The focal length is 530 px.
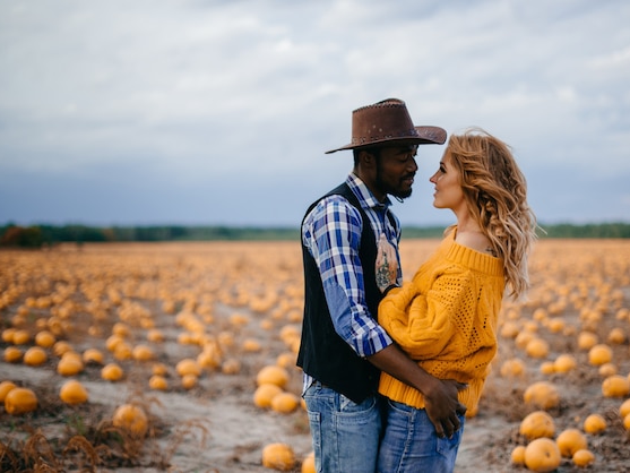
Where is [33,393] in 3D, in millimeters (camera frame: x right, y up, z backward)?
(-3145, -1750, -5924)

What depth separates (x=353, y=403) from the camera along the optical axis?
2248mm

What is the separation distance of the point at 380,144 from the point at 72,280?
18.8 metres

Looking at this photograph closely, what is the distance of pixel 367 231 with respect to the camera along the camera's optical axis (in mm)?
2315

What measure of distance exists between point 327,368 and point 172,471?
9.22 ft

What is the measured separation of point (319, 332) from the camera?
7.63 feet

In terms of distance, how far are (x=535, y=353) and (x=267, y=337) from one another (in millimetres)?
5068

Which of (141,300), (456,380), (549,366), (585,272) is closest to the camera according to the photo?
(456,380)

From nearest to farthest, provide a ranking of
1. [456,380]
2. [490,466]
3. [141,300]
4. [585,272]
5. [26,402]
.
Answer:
[456,380] < [490,466] < [26,402] < [141,300] < [585,272]

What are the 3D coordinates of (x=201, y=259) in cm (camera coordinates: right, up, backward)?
(-707, -145, -3301)

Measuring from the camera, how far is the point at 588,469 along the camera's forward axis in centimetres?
439

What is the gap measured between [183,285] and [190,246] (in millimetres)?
39588

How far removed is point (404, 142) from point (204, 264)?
90.4 ft

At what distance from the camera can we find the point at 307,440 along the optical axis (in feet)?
18.0

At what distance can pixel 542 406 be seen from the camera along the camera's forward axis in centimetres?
568

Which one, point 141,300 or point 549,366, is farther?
point 141,300

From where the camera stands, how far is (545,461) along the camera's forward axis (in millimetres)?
4298

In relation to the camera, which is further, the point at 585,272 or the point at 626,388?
the point at 585,272

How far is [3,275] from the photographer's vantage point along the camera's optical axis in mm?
18956

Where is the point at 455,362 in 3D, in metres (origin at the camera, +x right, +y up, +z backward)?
(0.59, -0.53, -2.19)

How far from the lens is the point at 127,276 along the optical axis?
21563 mm

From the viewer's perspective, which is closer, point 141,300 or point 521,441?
point 521,441

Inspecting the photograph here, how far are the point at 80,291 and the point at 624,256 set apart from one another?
23393mm
